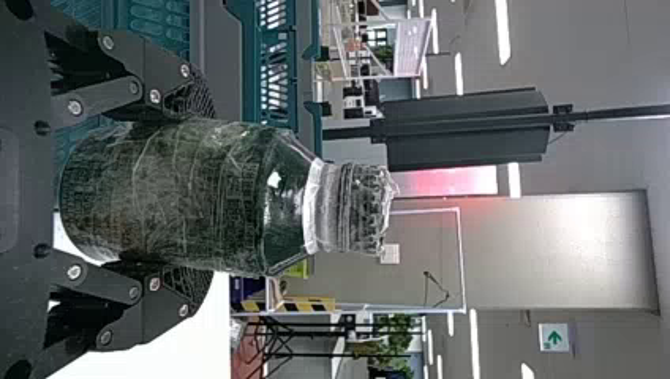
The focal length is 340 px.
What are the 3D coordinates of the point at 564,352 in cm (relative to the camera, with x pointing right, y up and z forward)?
(176.1, -129.4, 266.2)

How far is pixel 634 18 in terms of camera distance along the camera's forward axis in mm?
2201

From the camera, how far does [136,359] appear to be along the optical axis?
463 mm

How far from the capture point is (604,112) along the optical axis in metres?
1.386

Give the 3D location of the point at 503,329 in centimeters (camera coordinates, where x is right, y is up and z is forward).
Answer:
(171.5, -148.7, 358.2)

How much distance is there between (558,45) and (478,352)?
347.1 cm

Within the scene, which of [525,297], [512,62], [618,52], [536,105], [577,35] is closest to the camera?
[536,105]

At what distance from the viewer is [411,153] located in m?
1.572

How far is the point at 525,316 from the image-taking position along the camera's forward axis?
314.0 cm

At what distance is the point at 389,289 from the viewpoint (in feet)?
7.098

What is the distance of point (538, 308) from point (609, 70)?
172.8 cm

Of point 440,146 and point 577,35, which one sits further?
point 577,35

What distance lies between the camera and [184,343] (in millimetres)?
585

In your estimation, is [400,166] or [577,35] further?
[577,35]

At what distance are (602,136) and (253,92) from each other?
284.8 cm

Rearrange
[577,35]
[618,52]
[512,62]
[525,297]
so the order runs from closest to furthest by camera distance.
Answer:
1. [525,297]
2. [618,52]
3. [577,35]
4. [512,62]

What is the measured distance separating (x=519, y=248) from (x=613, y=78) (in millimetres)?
1390

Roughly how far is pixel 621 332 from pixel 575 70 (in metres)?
1.947

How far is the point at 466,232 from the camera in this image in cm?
213.2

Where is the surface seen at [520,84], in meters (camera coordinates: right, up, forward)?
(1.904, 1.094, 3.596)

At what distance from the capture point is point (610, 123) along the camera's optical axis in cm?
231.6

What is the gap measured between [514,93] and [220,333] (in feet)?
4.971

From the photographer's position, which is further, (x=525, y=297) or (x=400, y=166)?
(x=525, y=297)
